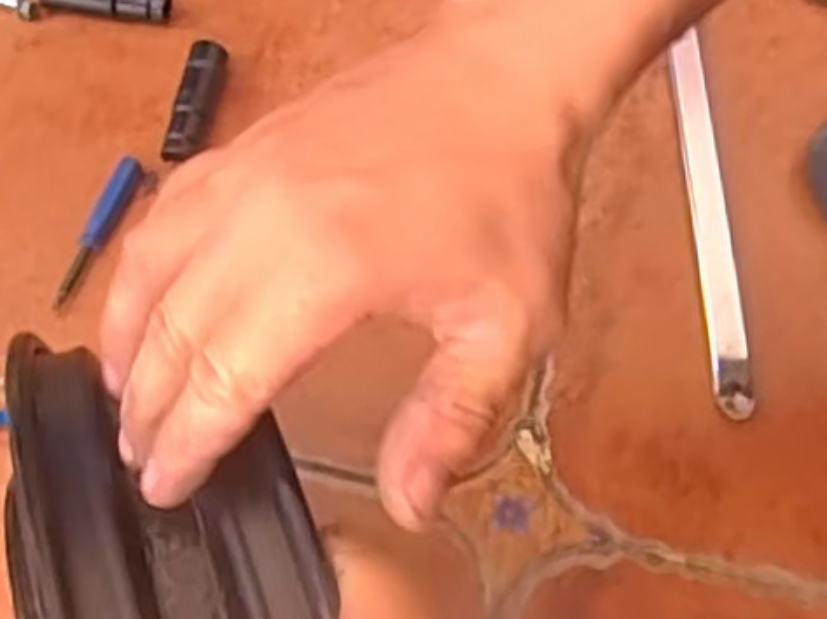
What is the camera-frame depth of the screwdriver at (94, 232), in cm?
60.5
